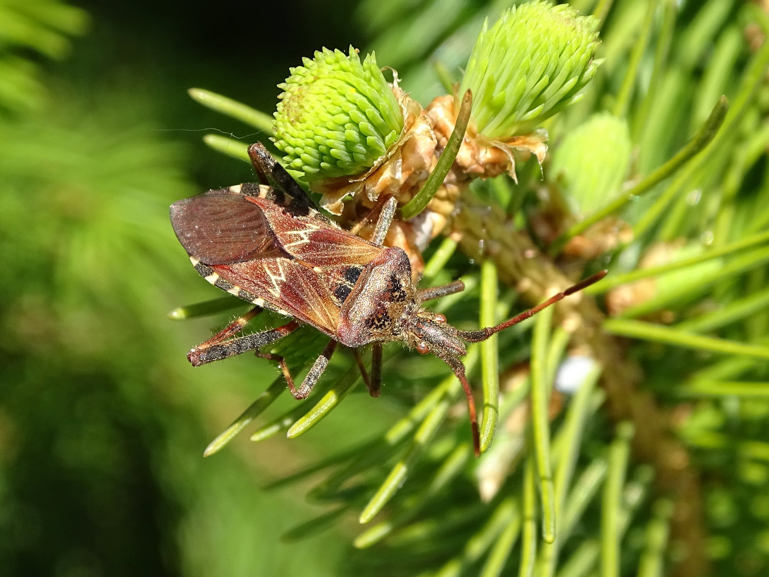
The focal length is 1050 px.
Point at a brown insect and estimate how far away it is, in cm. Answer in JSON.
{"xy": [315, 279], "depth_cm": 6.7}
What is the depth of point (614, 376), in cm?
6.4
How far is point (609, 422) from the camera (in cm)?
6.7
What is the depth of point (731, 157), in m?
0.065
